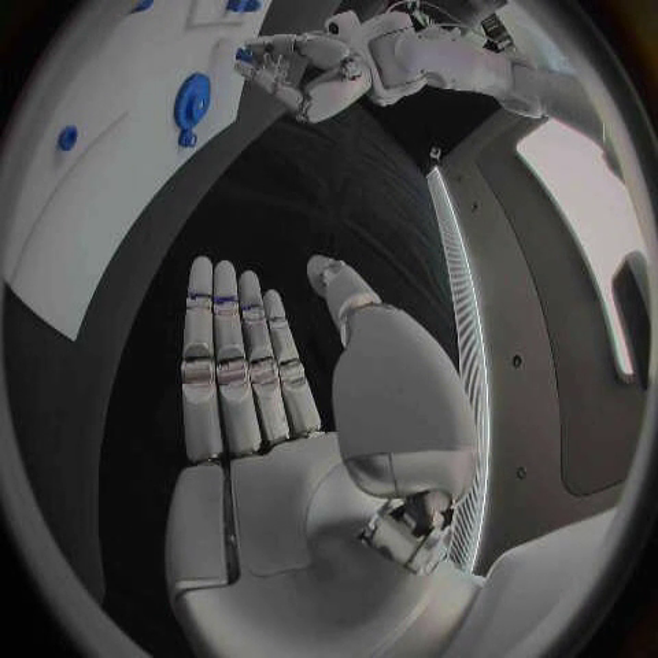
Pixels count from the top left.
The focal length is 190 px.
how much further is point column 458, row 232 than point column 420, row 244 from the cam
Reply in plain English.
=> Point column 458, row 232 is 0.30 meters farther back.
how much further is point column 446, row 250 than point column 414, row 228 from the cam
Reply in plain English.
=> Point column 446, row 250 is 0.42 meters farther back.
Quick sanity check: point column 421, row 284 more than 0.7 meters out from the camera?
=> yep
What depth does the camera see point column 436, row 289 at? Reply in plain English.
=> 1.38 meters.
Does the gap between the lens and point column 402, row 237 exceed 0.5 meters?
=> yep
